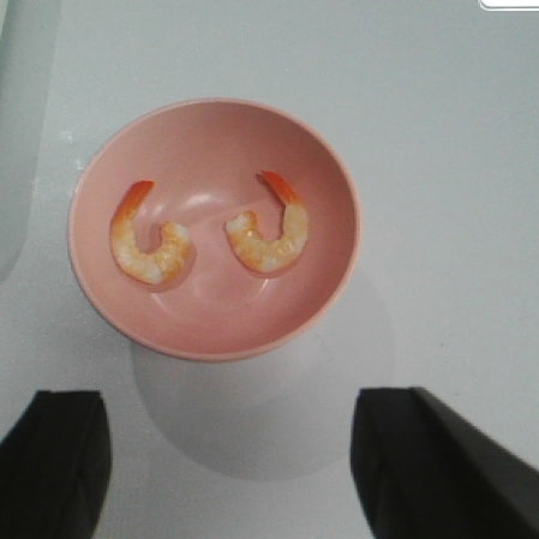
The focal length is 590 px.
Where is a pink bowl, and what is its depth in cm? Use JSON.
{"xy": [203, 149], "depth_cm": 31.6}
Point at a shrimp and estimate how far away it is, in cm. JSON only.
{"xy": [157, 267], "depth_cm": 31.1}
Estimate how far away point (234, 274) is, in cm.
31.9
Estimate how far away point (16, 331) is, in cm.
31.8
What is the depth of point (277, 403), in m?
0.298
